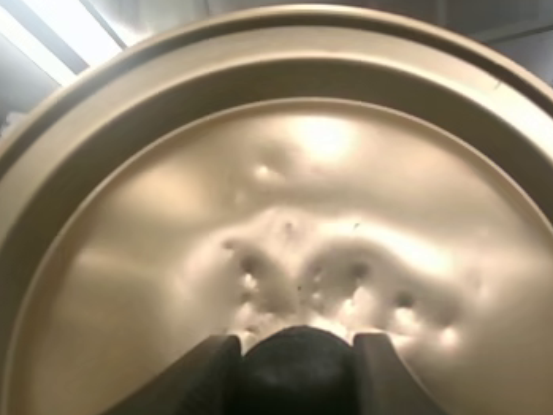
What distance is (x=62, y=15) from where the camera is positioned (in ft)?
5.330

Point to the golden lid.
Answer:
[297,208]

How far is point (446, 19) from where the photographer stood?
2055 millimetres

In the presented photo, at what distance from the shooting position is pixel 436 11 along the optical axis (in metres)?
2.029

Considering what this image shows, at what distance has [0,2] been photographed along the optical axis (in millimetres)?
1554
